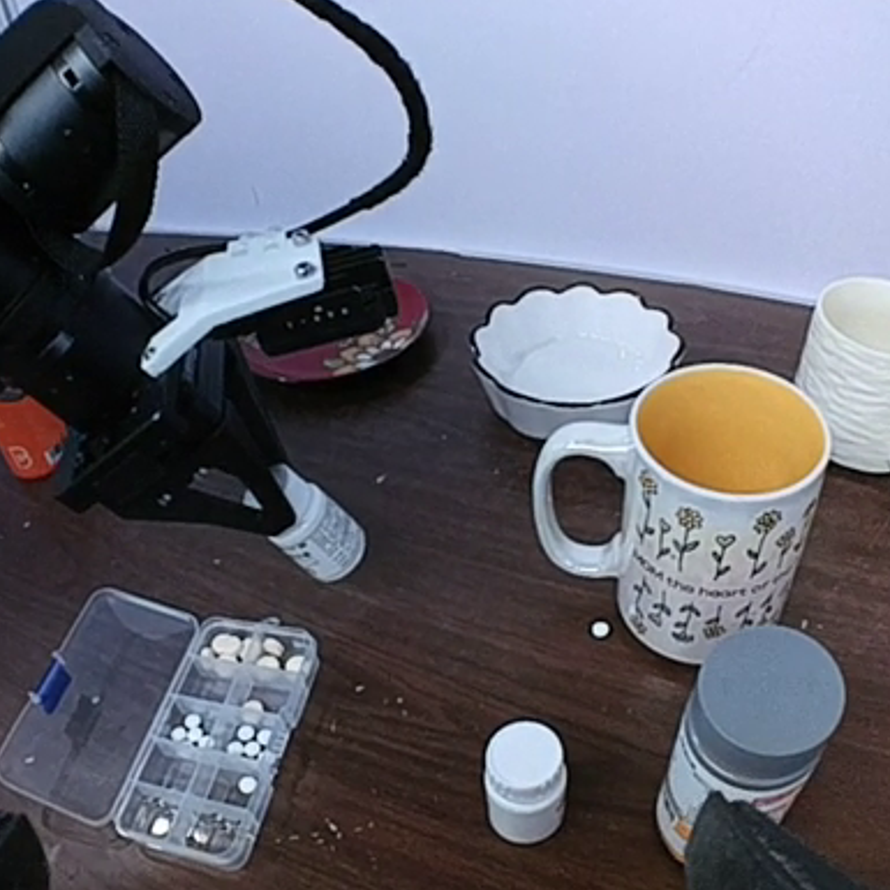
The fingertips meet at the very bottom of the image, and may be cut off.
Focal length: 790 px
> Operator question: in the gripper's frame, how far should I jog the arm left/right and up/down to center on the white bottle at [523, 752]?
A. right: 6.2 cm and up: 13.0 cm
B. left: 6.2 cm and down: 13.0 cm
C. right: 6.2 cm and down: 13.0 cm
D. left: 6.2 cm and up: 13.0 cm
C
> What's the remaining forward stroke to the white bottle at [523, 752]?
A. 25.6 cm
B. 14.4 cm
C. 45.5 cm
B
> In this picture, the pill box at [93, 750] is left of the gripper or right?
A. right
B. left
B
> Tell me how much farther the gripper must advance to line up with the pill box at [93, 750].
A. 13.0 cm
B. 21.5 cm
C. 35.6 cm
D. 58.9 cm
B
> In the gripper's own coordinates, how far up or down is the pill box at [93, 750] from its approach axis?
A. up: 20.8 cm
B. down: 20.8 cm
B
